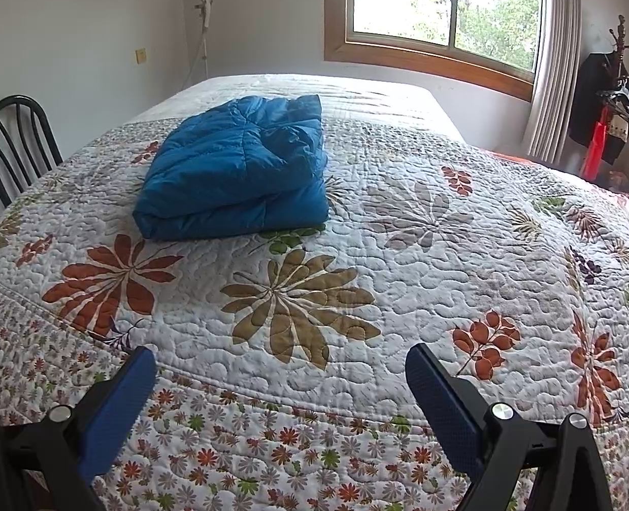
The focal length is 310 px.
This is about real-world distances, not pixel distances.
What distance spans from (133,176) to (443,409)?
58.0 centimetres

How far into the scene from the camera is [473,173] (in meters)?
0.519

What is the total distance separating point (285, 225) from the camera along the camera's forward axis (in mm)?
359

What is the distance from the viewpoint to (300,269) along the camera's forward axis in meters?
0.319

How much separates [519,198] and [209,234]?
51.3 cm

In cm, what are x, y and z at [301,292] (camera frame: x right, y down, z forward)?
(-1.2, 3.6, 29.8)

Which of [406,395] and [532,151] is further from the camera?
[532,151]

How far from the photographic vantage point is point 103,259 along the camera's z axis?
32.2cm

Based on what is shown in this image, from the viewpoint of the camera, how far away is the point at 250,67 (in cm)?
176.6

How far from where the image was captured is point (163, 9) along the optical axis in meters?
1.315

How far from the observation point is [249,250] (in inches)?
13.28

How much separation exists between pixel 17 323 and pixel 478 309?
52.0 centimetres

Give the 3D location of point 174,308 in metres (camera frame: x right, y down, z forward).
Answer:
(-0.132, 0.051, 0.273)

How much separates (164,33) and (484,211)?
2.022 metres

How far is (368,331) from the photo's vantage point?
266 mm

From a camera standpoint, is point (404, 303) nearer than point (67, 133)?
Yes

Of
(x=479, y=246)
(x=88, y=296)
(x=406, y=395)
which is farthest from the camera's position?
(x=479, y=246)

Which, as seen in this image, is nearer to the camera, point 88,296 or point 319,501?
point 319,501

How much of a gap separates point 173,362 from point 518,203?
54.5cm

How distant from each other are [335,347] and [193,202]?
0.208m

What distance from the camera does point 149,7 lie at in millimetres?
1202

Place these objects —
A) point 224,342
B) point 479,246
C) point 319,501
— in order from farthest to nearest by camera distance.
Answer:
point 479,246
point 224,342
point 319,501

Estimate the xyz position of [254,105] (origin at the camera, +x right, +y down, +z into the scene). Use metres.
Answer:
(-0.087, -0.230, 0.431)
